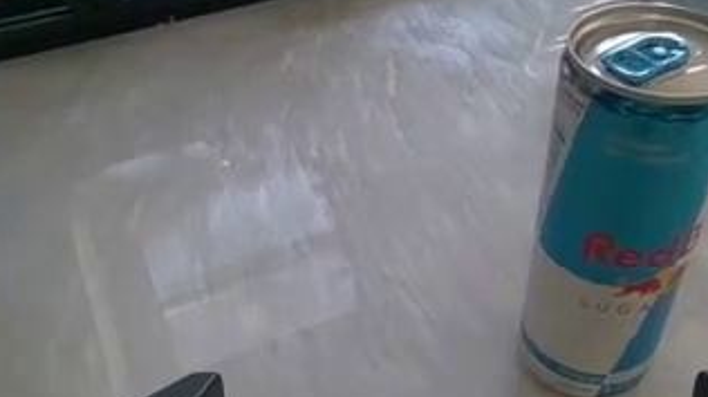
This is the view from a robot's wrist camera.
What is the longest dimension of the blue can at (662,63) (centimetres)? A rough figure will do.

14 cm

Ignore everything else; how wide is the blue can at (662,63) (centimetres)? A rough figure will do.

5 cm

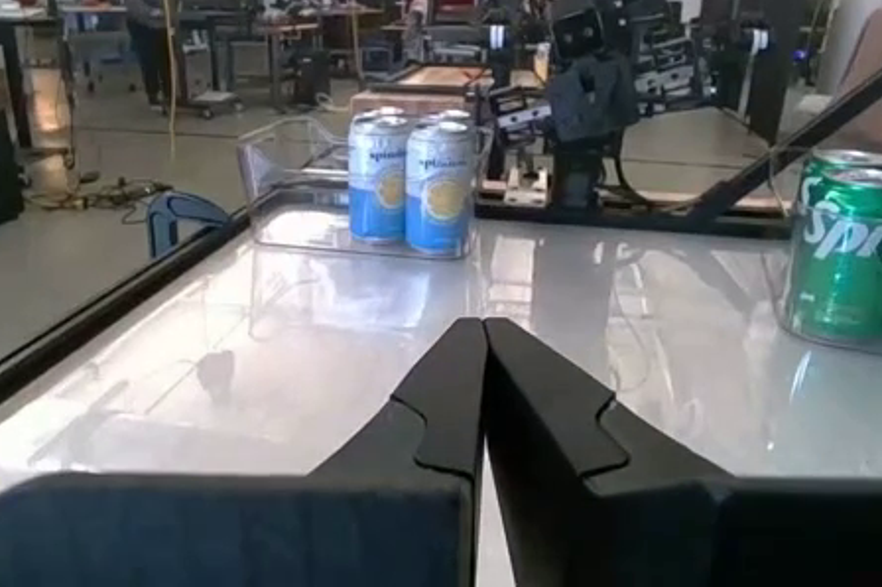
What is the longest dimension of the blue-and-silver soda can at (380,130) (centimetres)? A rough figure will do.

13 cm

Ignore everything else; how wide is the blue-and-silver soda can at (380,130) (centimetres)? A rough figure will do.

6 cm

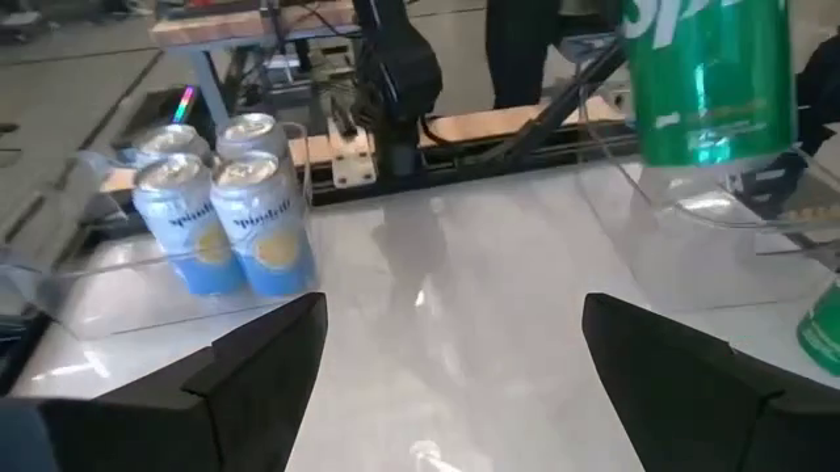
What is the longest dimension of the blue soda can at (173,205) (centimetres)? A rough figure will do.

12 cm

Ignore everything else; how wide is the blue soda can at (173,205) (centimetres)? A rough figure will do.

6 cm

